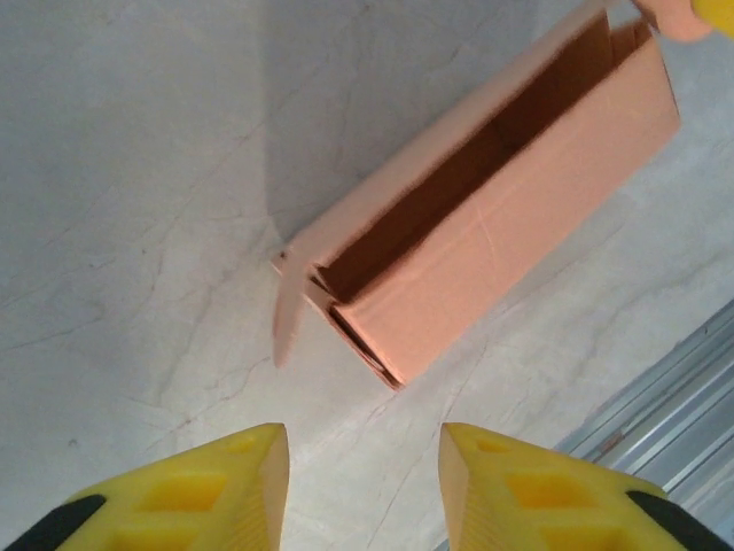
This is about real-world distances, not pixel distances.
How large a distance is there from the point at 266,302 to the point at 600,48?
18.1cm

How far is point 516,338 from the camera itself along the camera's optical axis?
271 mm

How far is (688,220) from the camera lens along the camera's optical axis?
0.295 metres

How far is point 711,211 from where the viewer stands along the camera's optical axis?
0.982 feet

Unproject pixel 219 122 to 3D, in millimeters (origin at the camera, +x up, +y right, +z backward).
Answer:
(78, -71, -225)

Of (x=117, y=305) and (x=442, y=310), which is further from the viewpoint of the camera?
(x=117, y=305)

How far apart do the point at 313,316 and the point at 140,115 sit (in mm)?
131

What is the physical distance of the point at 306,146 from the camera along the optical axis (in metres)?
0.236

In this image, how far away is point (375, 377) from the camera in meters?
0.252

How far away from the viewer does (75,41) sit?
0.208 m

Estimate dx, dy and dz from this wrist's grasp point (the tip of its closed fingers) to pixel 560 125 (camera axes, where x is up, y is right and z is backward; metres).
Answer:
(0.084, 0.064, -0.053)

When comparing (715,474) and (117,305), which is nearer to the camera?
(117,305)

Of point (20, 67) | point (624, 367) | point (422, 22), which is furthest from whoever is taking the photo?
point (624, 367)

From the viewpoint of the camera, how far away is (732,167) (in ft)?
0.987

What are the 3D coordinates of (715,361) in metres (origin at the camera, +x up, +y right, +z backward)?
(-0.058, 0.244, -0.306)

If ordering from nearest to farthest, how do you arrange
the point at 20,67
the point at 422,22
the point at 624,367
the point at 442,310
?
1. the point at 442,310
2. the point at 20,67
3. the point at 422,22
4. the point at 624,367

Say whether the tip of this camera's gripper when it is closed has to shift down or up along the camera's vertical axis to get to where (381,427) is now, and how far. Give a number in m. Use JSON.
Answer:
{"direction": "down", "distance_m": 0.050}

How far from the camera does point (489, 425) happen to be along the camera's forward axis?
0.270m

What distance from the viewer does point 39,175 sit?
20.8 centimetres

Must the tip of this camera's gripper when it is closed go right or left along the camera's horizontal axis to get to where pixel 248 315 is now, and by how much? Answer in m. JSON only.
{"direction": "left", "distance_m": 0.059}

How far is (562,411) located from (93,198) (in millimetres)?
291

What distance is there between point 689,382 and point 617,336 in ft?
0.224

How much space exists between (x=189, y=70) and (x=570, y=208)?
187mm

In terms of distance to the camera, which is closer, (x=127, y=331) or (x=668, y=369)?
(x=127, y=331)

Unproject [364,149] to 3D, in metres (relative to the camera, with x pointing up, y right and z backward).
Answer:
(0.069, 0.002, -0.243)

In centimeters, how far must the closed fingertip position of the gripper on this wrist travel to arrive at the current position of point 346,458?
17.1

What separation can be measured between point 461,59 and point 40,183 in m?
0.226
